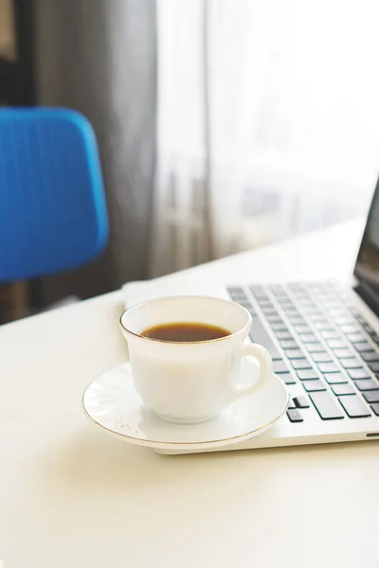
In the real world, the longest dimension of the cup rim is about 9.1 cm.
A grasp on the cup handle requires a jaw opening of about 2.8 cm.
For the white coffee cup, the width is 8.7 cm.
